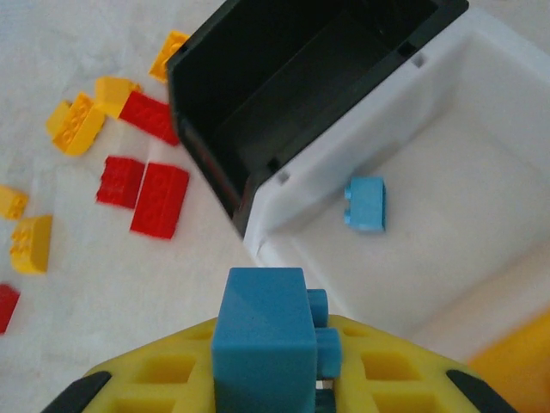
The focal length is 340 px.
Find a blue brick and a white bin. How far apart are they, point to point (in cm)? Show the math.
Blue brick: pixel (262, 340), depth ≈ 6.3 cm
White bin: pixel (481, 112), depth ≈ 20.1 cm
Offset in the image plane ≈ 15.2 cm
Depth offset = 20.1 − 6.3 = 13.8 cm
Straight-line distance = √(offset in the image plane² + depth offset²) = √(15.2² + 13.8²) = 20.5 cm
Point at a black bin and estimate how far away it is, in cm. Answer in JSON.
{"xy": [292, 86], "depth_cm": 28.2}
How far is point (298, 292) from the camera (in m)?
0.079
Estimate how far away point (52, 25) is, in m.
0.439
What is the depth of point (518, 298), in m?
0.134
